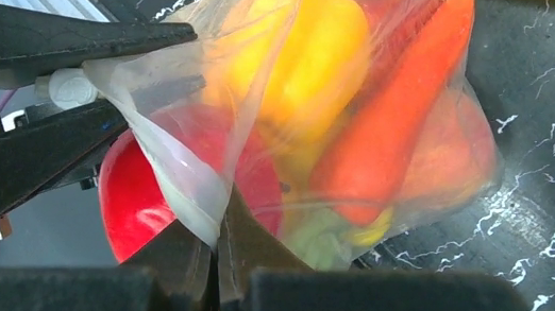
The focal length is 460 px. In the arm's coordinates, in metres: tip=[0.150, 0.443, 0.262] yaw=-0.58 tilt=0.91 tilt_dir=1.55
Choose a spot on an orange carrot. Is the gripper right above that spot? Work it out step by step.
Orange carrot: at (362, 167)
Where the gripper would land: (396, 114)
Offset right in the image ≈ 0.028 m (as if seen from straight overhead; perspective puts the point's pixel left of the landing spot)
Offset up in the image ≈ -0.003 m
Image right, in the arm's axes = (cos(yaw), sin(yaw)) = (cos(-0.58), sin(-0.58)) = (0.836, -0.548)
Image up, in the arm's axes = (-sin(yaw), cos(yaw)) = (0.548, 0.836)
Move = offset right × image right + offset up × image up = 0.028 × (0.836, -0.548) + (-0.003) × (0.548, 0.836) = (0.022, -0.018) m
New position = tip + move = (0.150, 0.443) + (0.022, -0.018) = (0.172, 0.425) m
Length of the move = √(0.022² + (-0.018)²) = 0.028 m
Lined up (within 0.02 m)? 0.028 ≥ 0.02, so no
